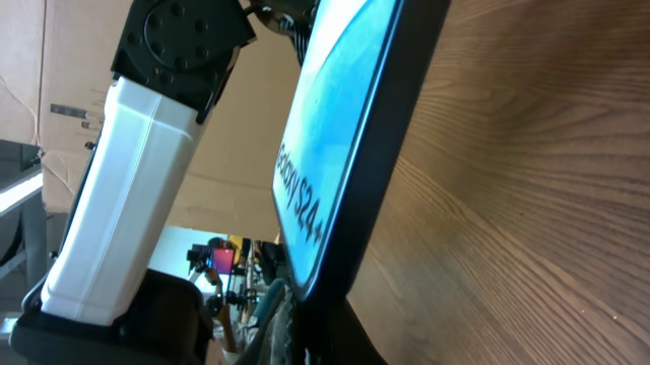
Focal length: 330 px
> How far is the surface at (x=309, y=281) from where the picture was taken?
6.2 centimetres
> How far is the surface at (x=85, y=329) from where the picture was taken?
24.5 centimetres
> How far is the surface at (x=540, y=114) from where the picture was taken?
28.4 centimetres
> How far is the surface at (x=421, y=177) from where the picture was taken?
45.6 centimetres
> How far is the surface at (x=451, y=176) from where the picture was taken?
39.3 centimetres
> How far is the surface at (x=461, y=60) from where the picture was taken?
41.0 centimetres
